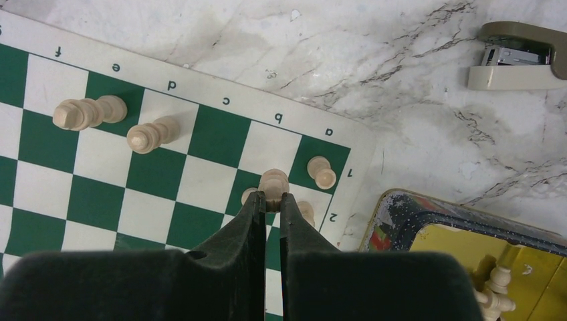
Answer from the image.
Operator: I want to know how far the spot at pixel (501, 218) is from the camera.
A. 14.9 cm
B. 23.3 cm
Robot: B
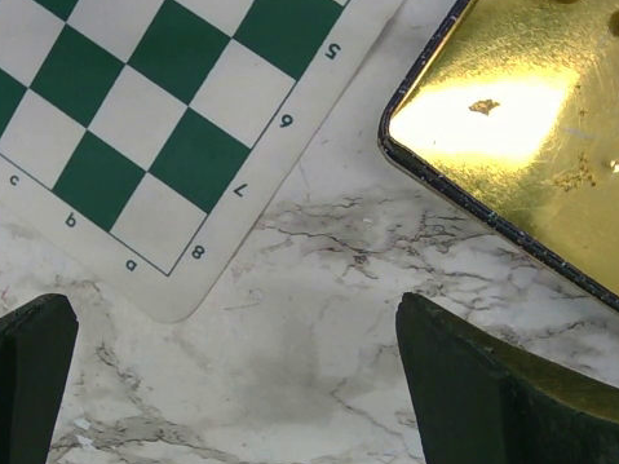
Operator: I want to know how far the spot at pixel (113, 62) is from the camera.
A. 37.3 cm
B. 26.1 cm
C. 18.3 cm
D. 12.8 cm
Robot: B
